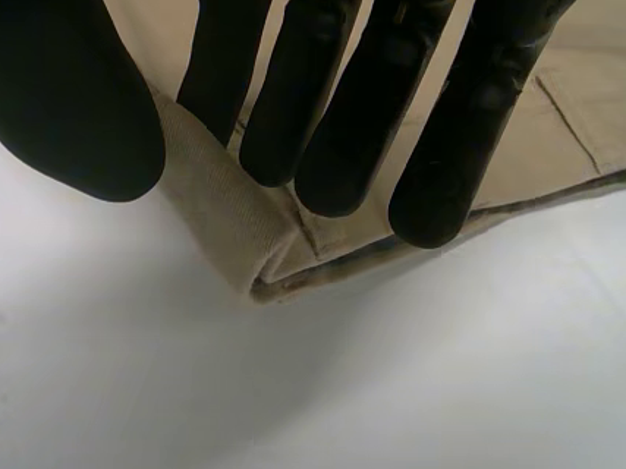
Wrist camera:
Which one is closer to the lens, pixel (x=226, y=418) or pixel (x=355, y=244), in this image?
Pixel (x=226, y=418)
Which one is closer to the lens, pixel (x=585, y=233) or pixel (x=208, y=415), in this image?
Pixel (x=208, y=415)
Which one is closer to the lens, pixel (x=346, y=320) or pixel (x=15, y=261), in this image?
Pixel (x=15, y=261)
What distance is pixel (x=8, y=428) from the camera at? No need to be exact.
16 cm
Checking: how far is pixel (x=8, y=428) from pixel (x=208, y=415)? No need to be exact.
6 cm
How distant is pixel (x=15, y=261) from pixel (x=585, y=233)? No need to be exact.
23 cm
